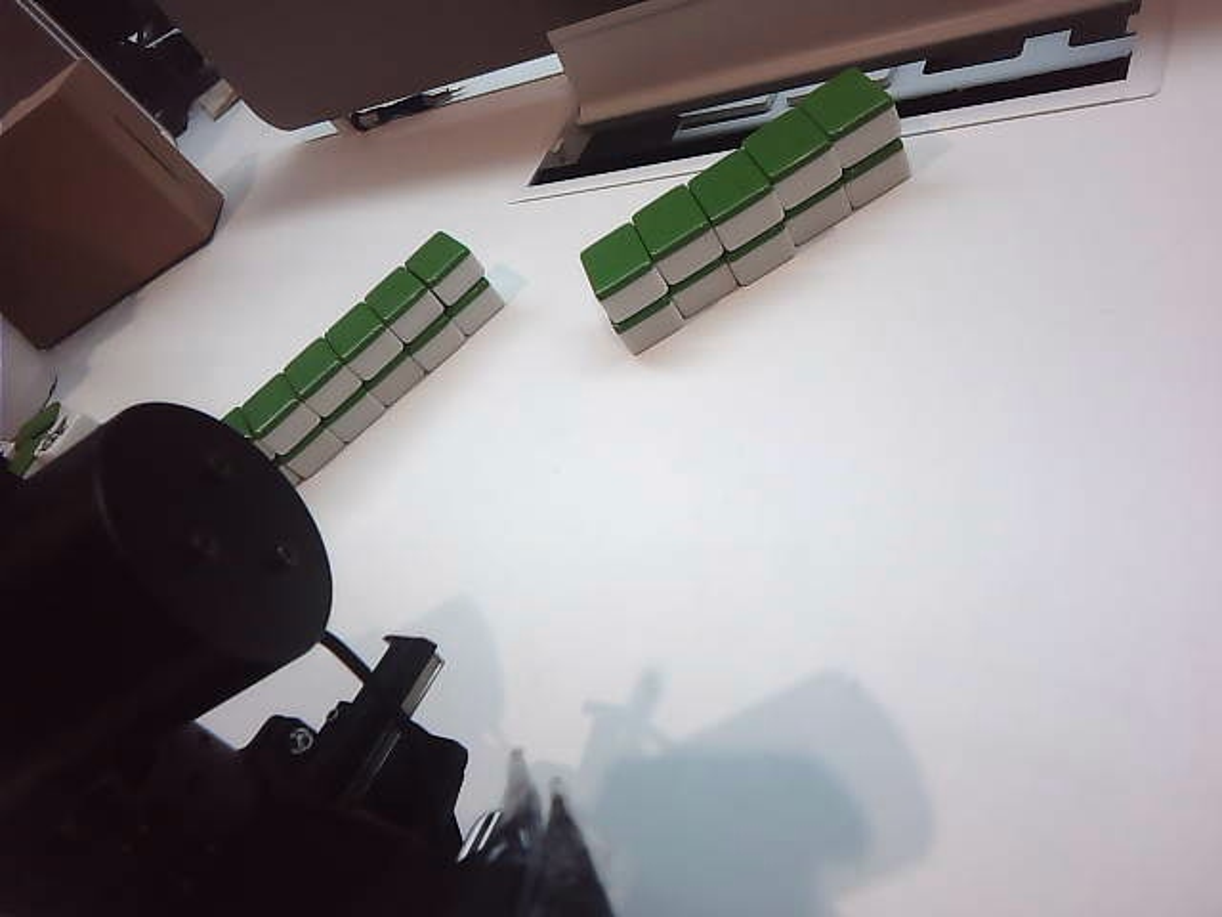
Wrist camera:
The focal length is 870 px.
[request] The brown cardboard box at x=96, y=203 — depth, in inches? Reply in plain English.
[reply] Close to 32.4 in.
